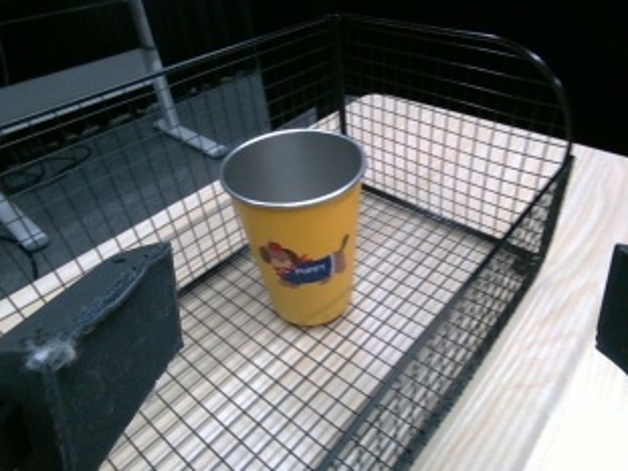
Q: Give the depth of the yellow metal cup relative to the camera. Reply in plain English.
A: Approximately 23.7 cm.
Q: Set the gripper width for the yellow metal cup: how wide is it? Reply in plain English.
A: Around 6.7 cm across.
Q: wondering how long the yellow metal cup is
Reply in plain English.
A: Roughly 12.2 cm.
